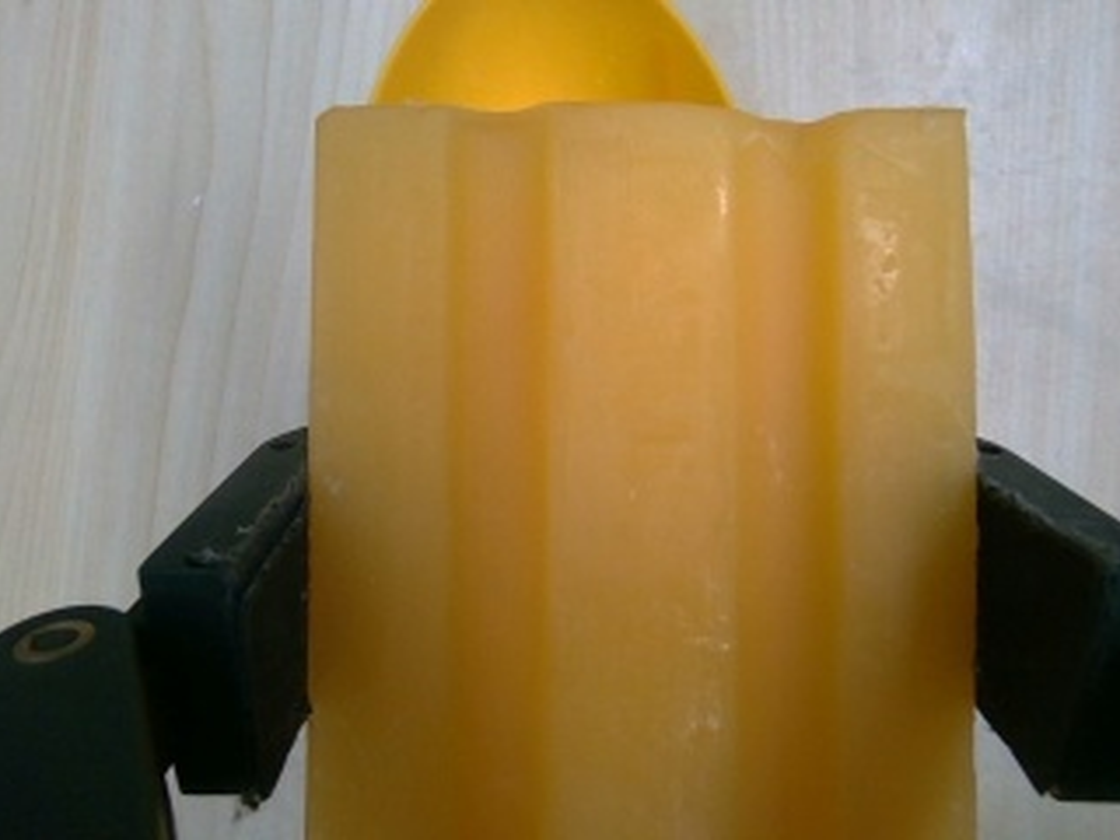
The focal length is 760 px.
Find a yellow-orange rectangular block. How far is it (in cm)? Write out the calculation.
Location: (642, 404)
Edges: (313, 472), (971, 472)
Size in pixels = 971 - 313 = 658 px
Real size ≈ 6.6 cm
Distance from the camera = focal length * real size / size in pixels = 760 * 6.6 / 658 = 7.6 cm
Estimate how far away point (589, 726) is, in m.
0.073
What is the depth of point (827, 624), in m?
0.076
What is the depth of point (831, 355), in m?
0.075
